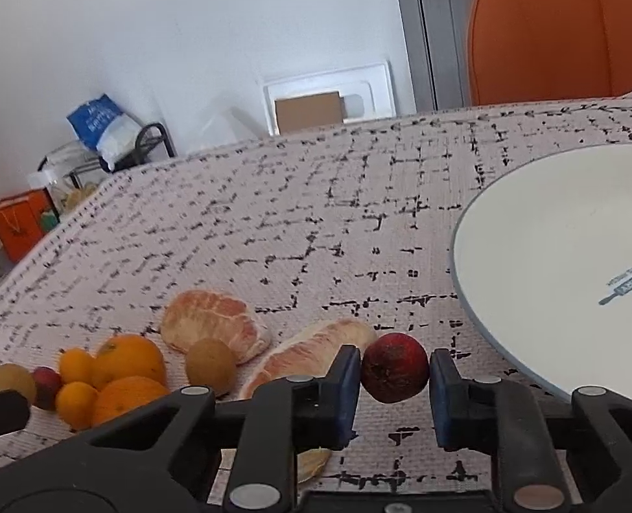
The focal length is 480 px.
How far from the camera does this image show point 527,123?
379 mm

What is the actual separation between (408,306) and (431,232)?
0.209ft

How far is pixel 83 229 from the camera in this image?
444mm

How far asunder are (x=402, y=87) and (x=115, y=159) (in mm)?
1096

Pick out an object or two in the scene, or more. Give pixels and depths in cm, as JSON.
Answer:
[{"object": "red fruit", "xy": [395, 366], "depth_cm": 11.9}]

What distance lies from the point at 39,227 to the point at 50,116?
1.678 ft

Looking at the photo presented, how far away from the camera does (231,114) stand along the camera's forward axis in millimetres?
1668

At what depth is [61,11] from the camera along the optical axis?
164.3cm

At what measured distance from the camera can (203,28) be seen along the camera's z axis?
5.239 ft

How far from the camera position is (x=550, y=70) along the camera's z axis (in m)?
0.577

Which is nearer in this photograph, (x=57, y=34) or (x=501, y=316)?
(x=501, y=316)

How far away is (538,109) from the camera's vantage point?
0.404 m

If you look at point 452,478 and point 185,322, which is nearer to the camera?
point 452,478

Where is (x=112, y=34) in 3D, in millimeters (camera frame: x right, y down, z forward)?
(-847, -861, 1668)

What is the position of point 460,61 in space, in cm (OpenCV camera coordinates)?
(46.4, -65.2, 146.2)

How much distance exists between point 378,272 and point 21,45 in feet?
7.427

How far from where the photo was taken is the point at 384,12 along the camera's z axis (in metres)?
1.439

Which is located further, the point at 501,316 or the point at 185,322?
the point at 185,322
